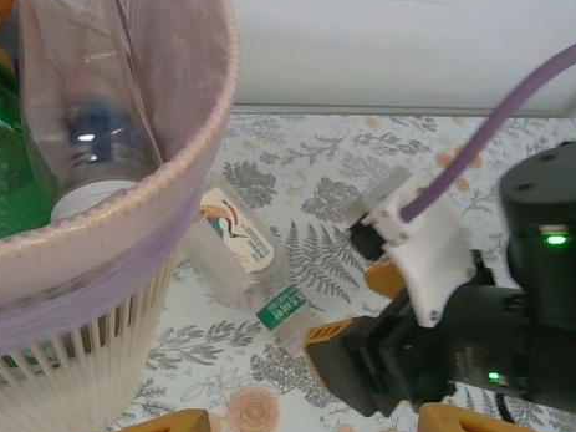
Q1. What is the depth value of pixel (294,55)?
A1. About 59.4 centimeters

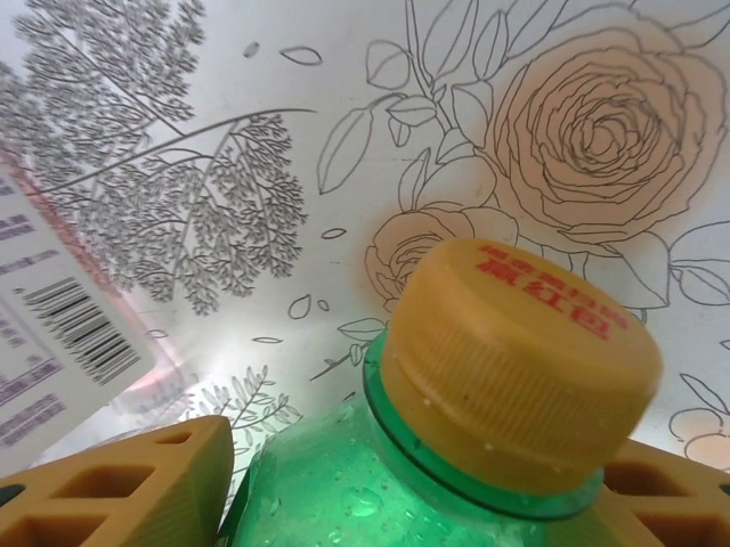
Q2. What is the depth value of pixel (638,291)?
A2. About 8.9 centimeters

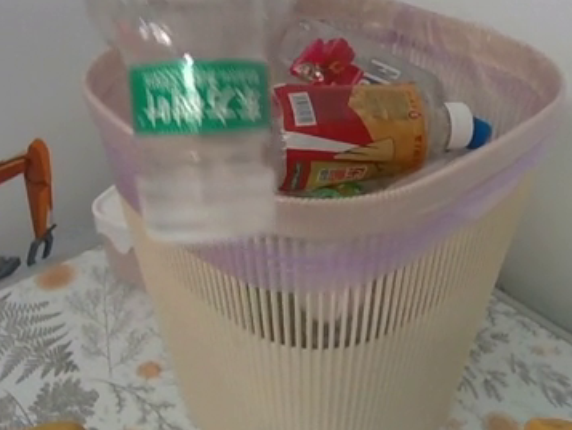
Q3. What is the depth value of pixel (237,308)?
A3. About 33.9 centimeters

